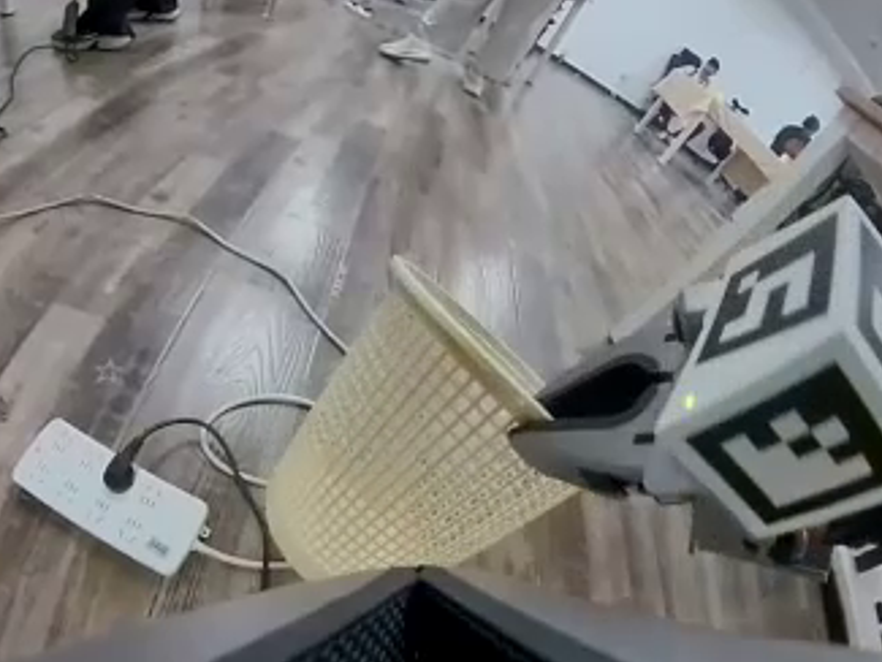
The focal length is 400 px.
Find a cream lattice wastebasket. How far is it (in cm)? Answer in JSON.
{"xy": [400, 468], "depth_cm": 25.2}
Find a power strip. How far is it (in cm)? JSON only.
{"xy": [153, 522], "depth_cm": 38.5}
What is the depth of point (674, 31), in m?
3.487
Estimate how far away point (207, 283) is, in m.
0.610
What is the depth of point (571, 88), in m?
3.405
